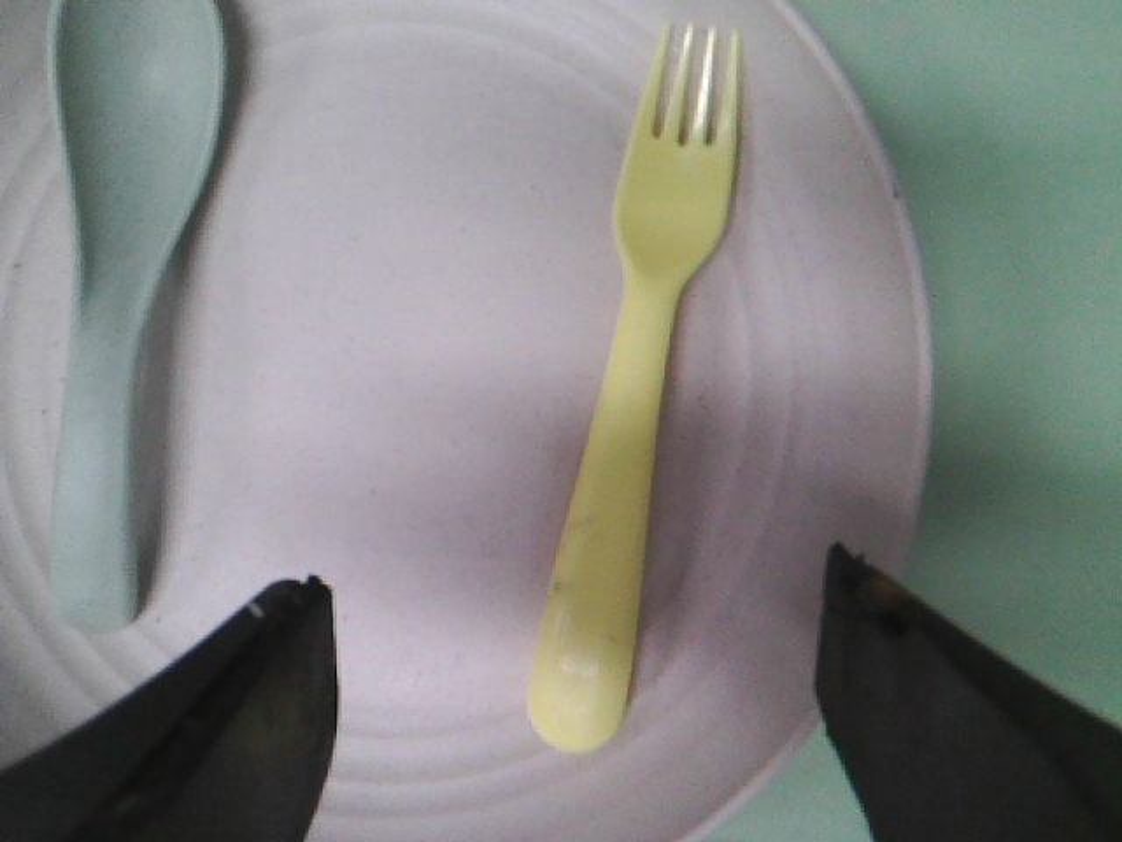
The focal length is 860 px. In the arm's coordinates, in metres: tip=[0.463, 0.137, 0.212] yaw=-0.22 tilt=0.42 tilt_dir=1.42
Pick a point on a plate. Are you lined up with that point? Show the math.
Plate: pixel (388, 306)
Where the gripper would land: (584, 568)
Gap right in the picture ~ -0.044 m
Gap up in the picture ~ 0.060 m
Picture right, in the arm's axes = (cos(yaw), sin(yaw)) = (cos(-0.22), sin(-0.22)) = (0.976, -0.218)
Picture up, in the arm's axes = (-sin(yaw), cos(yaw)) = (0.218, 0.976)
Move = gap right * picture right + gap up * picture up = -0.044 * (0.976, -0.218) + 0.060 * (0.218, 0.976) = (-0.030, 0.068) m
Target = tip + move = (0.463, 0.137) + (-0.030, 0.068) = (0.433, 0.205) m
Distance to move = sqrt((-0.030)**2 + 0.068**2) = 0.074 m
Lined up (within 0.02 m)? 0.074 >= 0.02, so no
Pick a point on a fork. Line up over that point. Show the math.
Fork: pixel (679, 165)
Where the gripper would land: (584, 568)
Gap right in the picture ~ 0.023 m
Gap up in the picture ~ 0.087 m
Picture right, in the arm's axes = (cos(yaw), sin(yaw)) = (cos(-0.22), sin(-0.22)) = (0.976, -0.218)
Picture up, in the arm's axes = (-sin(yaw), cos(yaw)) = (0.218, 0.976)
Move = gap right * picture right + gap up * picture up = 0.023 * (0.976, -0.218) + 0.087 * (0.218, 0.976) = (0.041, 0.080) m
Target = tip + move = (0.463, 0.137) + (0.041, 0.080) = (0.504, 0.217) m
Distance to move = sqrt(0.041**2 + 0.080**2) = 0.090 m
Lined up before the move (within 0.02 m)? 0.090 >= 0.02, so no
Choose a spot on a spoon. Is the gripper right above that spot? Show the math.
Spoon: pixel (137, 65)
Where the gripper would land: (584, 568)
Gap right in the picture ~ -0.101 m
Gap up in the picture ~ 0.117 m
Picture right, in the arm's axes = (cos(yaw), sin(yaw)) = (cos(-0.22), sin(-0.22)) = (0.976, -0.218)
Picture up, in the arm's axes = (-sin(yaw), cos(yaw)) = (0.218, 0.976)
Move = gap right * picture right + gap up * picture up = -0.101 * (0.976, -0.218) + 0.117 * (0.218, 0.976) = (-0.073, 0.136) m
Target = tip + move = (0.463, 0.137) + (-0.073, 0.136) = (0.390, 0.273) m
Distance to move = sqrt((-0.073)**2 + 0.136**2) = 0.154 m
Lined up (within 0.02 m)? 0.154 >= 0.02, so no
